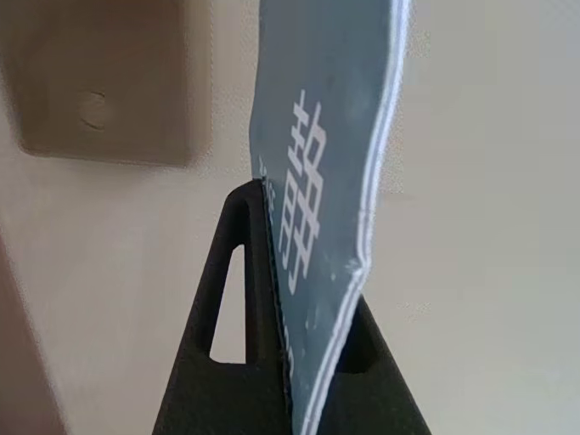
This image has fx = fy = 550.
From where this photo was taken, how far away is point [415, 131]? Give it in meters. Roughly is fine. Number only.
0.20
From where this photo was taken, how far away is point [144, 302]? Give it in meters. Roughly is fine. Number only.
0.27
From where this photo was taken, how far away is point [81, 189]? Give it in meters. Roughly is fine. Number only.
0.23
From where this photo was taken, how far away is point [494, 288]? Give it in meters. Roughly is fine. Number only.
0.23
From where this photo was taken, how far away is point [209, 186]? Give it in meters. Roughly is fine. Number only.
0.23
From where this photo was taken, how far away is point [513, 218]? Give it in meters. Roughly is fine. Number only.
0.21
Please report the distance between the lens and point [101, 300]. Give it in meters. Roughly is fine. Number only.
0.28
